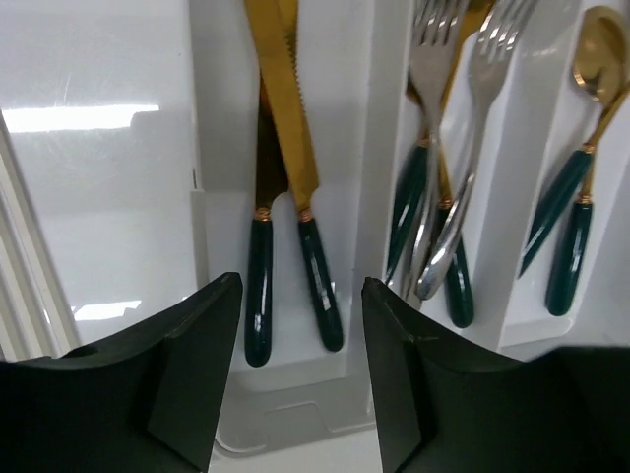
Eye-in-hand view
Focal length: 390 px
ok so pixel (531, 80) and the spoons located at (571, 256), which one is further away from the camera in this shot spoons located at (571, 256)
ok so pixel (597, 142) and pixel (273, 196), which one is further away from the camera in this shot pixel (597, 142)
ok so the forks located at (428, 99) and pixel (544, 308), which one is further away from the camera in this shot pixel (544, 308)
